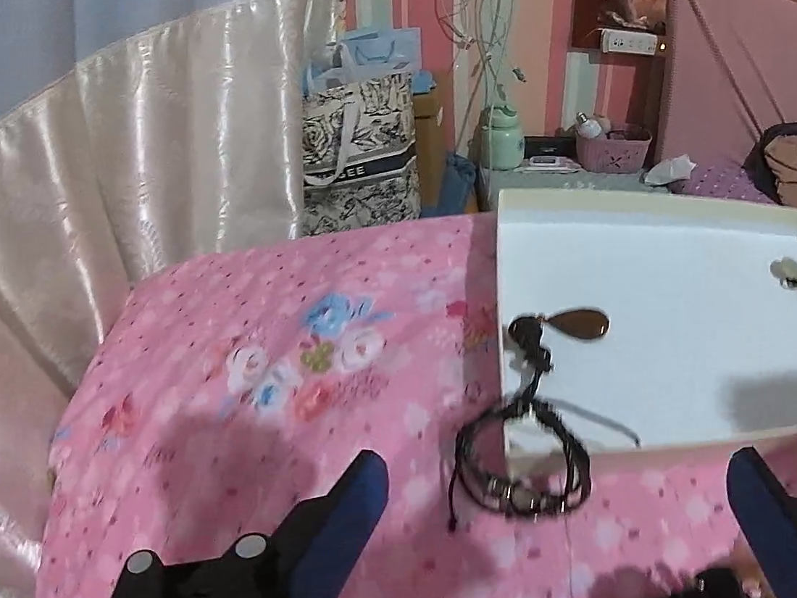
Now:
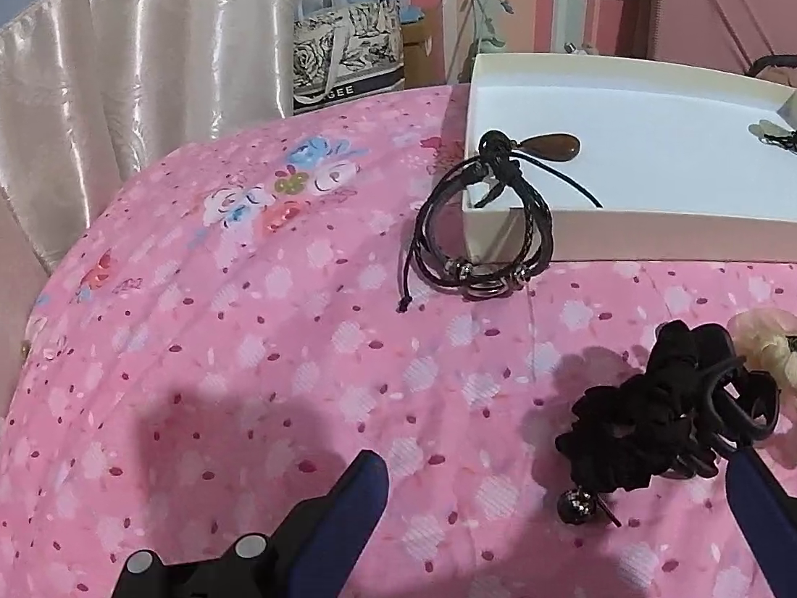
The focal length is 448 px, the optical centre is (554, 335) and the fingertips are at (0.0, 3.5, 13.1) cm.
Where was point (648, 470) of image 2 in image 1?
out of view
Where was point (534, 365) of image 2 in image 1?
[572, 585]
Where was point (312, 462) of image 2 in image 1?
out of view
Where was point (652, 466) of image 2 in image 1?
out of view
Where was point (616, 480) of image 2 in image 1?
out of view
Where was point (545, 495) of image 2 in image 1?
out of view
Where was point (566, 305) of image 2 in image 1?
[599, 523]
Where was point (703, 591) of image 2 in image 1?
out of view
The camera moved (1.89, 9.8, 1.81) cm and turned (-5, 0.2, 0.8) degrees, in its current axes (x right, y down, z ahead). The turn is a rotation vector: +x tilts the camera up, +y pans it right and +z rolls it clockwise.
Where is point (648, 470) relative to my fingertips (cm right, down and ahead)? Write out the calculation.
Match in image 1: out of view, so can't triangulate
Estimated depth ≈ 14.1 cm
Right of the camera ≈ 3.1 cm
Down from the camera ≈ 4.4 cm
From the fingertips = (right, down, depth) − fingertips = (3.1, 4.4, 14.1) − (0.0, 3.5, 13.1) = (3.1, 0.9, 1.0) cm
Would closing now pinch that exact spot? maybe
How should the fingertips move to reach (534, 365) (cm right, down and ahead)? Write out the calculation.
Match in image 1: (572, 585)
Lens distortion: too large to triangulate
Estimated depth ≈ 19.8 cm
Right of the camera = (x − centre x) × depth ÷ focal length = (534 − 554) × 19.8 ÷ 448 = -0.9 cm
Down from the camera = (y − centre y) × depth ÷ focal length = (365 − 335) × 19.8 ÷ 448 = 1.3 cm
From the fingertips = (right, down, depth) − fingertips = (-0.9, 1.3, 19.8) − (0.0, 3.5, 13.1) = (-0.9, -2.2, 6.7) cm
Would closing now pinch that exact spot? no
